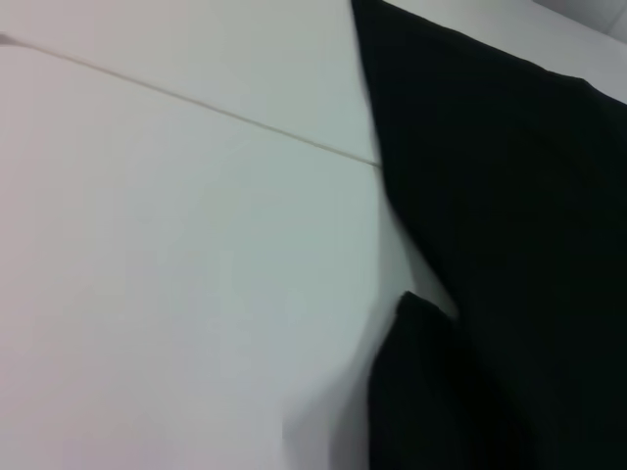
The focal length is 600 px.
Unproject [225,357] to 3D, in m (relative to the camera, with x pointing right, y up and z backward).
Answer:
(-0.032, -0.047, -0.235)

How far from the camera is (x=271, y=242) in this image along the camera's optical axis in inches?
11.53

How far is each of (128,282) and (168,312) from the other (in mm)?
21

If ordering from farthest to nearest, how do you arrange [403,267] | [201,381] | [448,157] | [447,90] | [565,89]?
[565,89] > [447,90] > [448,157] > [403,267] > [201,381]

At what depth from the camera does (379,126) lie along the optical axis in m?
0.418

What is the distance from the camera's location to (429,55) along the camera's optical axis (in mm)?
550

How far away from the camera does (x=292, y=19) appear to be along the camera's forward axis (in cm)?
49.4

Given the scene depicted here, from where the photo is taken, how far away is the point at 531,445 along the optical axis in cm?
26.2

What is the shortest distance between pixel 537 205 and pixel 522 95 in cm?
18.8

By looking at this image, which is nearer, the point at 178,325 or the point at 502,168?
the point at 178,325

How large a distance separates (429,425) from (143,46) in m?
0.276

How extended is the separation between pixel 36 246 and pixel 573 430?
0.813 ft

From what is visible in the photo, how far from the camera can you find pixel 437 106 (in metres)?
0.478

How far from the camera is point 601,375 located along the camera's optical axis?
315 millimetres

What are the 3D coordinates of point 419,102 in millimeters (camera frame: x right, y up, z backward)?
(89, 107, -471)

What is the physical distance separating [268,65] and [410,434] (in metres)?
0.277

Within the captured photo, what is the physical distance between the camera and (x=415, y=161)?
404 mm

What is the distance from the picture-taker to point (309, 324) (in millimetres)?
265

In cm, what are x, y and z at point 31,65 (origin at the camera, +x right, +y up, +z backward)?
(-14.5, 9.1, -31.7)

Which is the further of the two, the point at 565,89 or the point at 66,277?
the point at 565,89

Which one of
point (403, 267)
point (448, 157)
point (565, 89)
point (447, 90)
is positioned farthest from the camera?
point (565, 89)

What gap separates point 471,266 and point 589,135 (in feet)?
0.992
